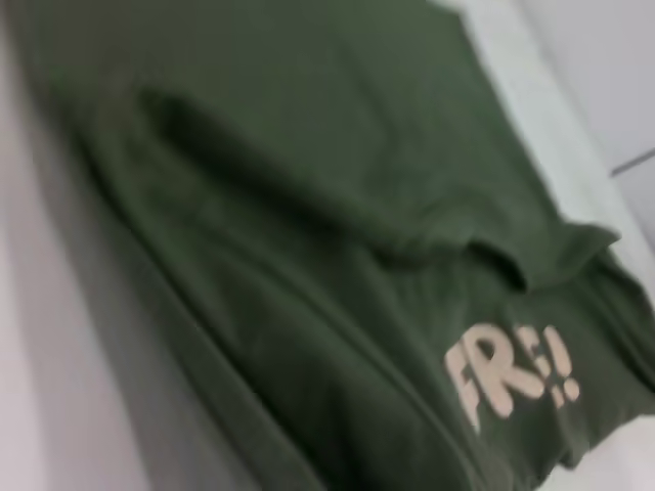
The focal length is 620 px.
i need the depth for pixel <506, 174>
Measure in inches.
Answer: 21.3 in
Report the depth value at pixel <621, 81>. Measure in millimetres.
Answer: 882 mm
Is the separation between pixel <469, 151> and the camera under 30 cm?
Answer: no
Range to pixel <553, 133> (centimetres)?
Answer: 77.7 cm
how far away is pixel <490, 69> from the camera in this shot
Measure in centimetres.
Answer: 70.6 cm
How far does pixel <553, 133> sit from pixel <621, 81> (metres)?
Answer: 0.194 m
